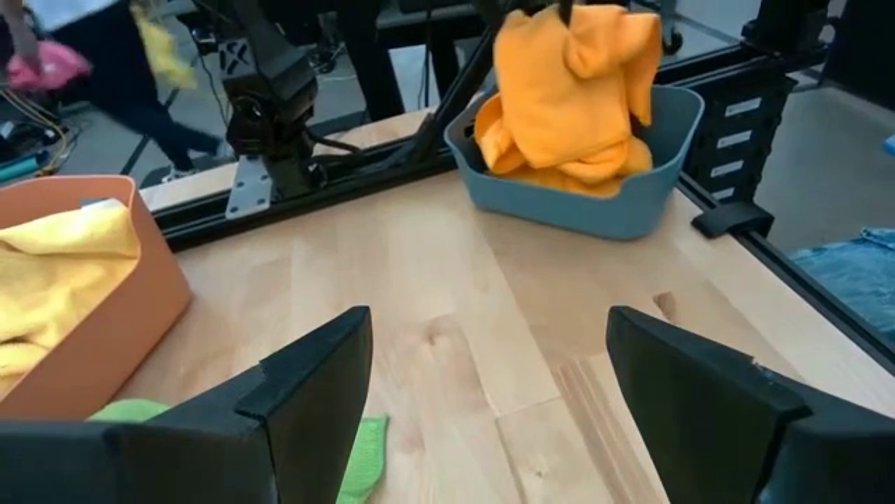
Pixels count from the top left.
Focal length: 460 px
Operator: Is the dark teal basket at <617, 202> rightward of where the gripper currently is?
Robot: yes
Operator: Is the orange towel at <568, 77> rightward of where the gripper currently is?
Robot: yes
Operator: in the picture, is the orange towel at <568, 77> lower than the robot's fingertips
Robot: no
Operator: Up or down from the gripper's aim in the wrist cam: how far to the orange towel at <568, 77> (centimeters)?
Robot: up 6.6 centimeters
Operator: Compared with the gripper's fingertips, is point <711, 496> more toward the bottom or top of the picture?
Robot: bottom
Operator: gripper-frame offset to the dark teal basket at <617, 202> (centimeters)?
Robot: right 11.7 centimeters, then down 2.5 centimeters, then forward 24.8 centimeters
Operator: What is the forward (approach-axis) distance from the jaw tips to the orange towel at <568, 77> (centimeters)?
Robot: around 28.3 centimeters
